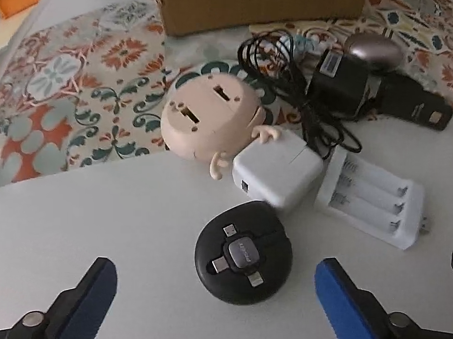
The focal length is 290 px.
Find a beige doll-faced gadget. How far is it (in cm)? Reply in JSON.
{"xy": [214, 116], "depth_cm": 17.6}
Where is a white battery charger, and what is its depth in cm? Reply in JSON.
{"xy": [371, 205], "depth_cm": 17.5}
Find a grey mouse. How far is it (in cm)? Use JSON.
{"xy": [372, 50], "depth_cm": 21.3}
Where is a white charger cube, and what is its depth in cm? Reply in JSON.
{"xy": [276, 177], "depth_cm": 16.3}
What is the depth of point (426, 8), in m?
0.30
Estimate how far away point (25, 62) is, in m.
0.31
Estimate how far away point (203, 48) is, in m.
0.26
